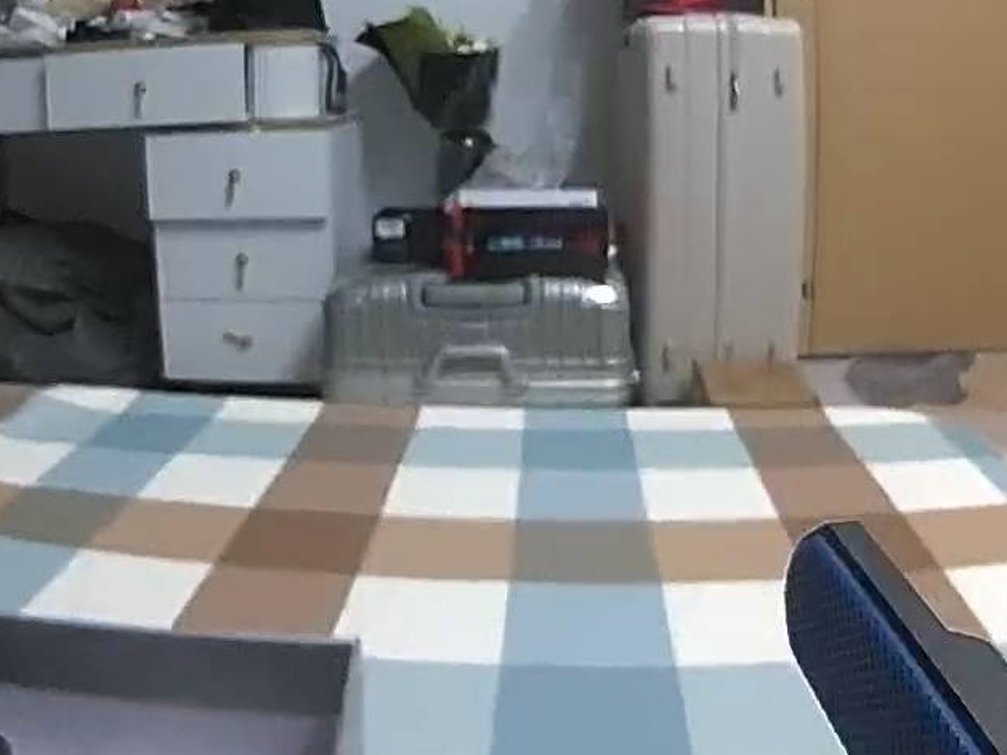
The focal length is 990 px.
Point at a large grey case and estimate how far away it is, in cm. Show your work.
Pixel: (400, 334)
Opposite edges: (327, 335), (630, 343)
Size in the image = sqrt((630 - 327)**2 + (343 - 335)**2) = 303 px
Real size ~ 46.1 cm
Distance from the camera = focal length * real size / size in the image = 990 * 46.1 / 303 = 150.6 cm
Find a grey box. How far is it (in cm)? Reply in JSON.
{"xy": [231, 725], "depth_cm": 24.4}
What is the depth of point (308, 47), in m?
1.76
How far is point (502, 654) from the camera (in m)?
0.34
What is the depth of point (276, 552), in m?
0.42
